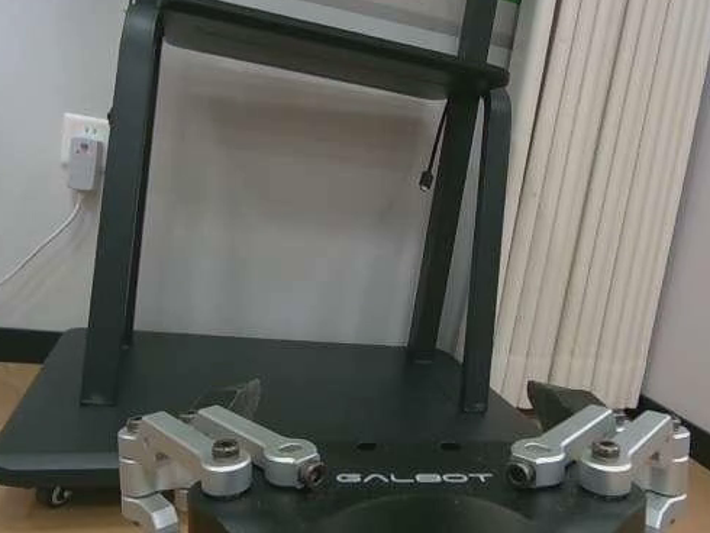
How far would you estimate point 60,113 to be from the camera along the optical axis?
0.930 meters

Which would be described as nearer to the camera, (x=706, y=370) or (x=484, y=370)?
(x=484, y=370)

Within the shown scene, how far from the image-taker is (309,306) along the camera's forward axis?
1102 millimetres

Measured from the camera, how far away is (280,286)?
3.543 feet

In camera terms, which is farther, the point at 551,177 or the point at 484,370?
the point at 551,177

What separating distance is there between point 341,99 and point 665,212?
65.4cm

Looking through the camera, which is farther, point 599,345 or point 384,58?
point 599,345

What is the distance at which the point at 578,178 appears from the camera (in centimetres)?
102.2

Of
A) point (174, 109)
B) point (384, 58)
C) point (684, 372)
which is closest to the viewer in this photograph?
point (384, 58)

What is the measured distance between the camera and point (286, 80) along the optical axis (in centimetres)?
100.0

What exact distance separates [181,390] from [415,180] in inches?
22.95

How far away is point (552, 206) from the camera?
1.016 metres

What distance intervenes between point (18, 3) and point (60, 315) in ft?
1.668

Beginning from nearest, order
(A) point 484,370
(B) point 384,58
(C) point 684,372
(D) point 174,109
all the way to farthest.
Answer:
(B) point 384,58 → (A) point 484,370 → (D) point 174,109 → (C) point 684,372

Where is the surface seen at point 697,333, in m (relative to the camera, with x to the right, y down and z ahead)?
(0.642, 0.126, 1.044)

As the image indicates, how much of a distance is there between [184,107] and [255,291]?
350mm

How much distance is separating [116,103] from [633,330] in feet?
3.237

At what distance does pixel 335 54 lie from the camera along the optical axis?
774 millimetres

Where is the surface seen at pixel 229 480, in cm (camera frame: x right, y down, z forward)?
(-3.0, 5.1, 13.7)

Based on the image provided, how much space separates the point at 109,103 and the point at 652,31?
3.140ft

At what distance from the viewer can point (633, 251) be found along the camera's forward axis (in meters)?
1.068

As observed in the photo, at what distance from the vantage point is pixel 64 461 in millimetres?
583

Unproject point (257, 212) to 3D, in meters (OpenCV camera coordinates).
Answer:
(-0.178, -0.100, 1.040)
